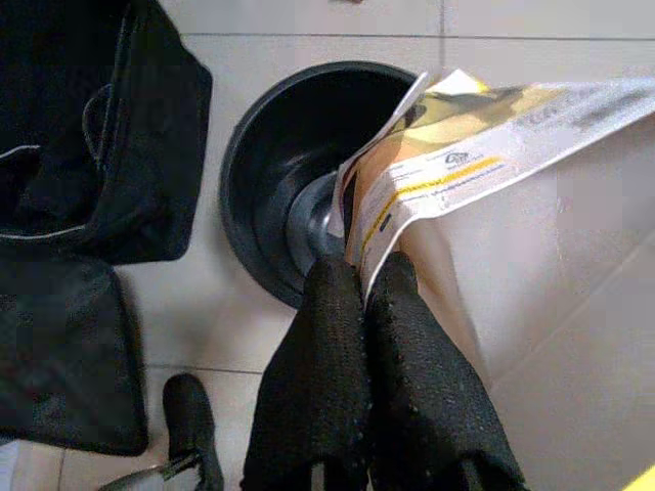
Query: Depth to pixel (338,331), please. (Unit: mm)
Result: 62 mm
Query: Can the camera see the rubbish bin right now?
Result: Yep
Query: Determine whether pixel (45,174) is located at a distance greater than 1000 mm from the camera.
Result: Nope
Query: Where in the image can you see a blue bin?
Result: Not in this picture
